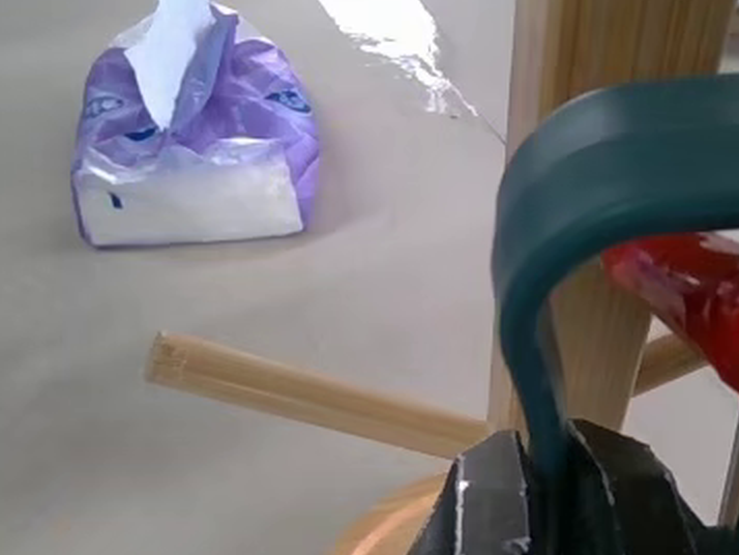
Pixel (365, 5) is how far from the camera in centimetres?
Approximately 52.7 cm
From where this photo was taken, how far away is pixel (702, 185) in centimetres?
Approximately 6.4 cm
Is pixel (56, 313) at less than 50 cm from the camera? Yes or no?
Yes
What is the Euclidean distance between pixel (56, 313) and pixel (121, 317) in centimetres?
Approximately 2.7 cm
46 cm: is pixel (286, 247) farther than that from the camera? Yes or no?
No
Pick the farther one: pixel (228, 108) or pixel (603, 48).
Pixel (228, 108)
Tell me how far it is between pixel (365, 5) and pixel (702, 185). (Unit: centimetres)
Approximately 49.1 cm
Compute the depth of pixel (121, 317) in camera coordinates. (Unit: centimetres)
Approximately 33.3 cm
